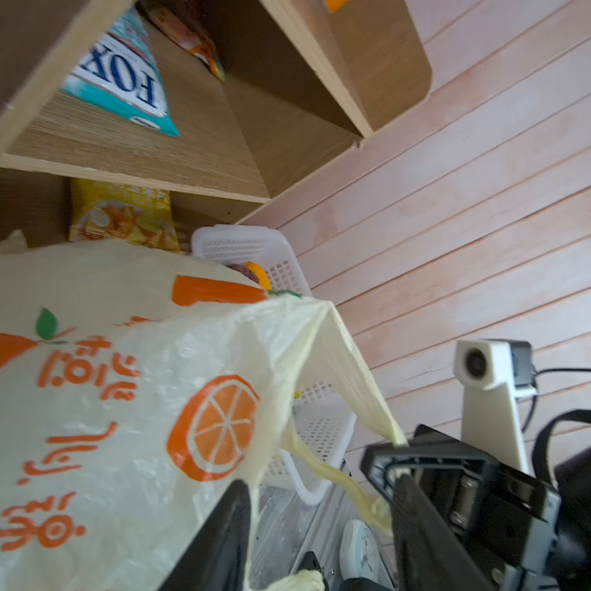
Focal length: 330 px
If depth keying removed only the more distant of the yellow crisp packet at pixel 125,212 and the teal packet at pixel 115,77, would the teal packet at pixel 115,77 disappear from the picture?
no
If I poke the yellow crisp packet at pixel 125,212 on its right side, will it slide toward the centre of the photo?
no
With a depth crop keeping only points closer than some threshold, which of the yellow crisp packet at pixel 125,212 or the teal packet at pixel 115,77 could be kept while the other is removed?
the teal packet
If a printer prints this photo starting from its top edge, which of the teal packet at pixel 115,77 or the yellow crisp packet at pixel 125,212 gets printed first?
the teal packet
